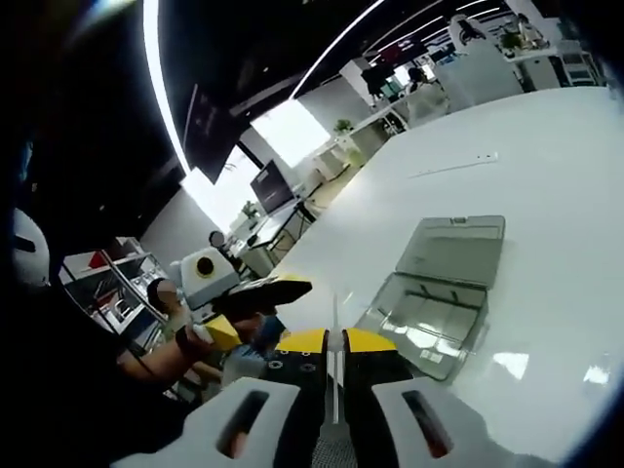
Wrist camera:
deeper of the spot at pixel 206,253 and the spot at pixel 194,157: spot at pixel 194,157
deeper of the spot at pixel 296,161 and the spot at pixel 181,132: spot at pixel 296,161
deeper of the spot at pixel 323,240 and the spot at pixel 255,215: spot at pixel 255,215
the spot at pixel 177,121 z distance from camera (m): 2.07
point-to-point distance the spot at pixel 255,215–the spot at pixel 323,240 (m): 2.41
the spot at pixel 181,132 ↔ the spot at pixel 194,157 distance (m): 2.38
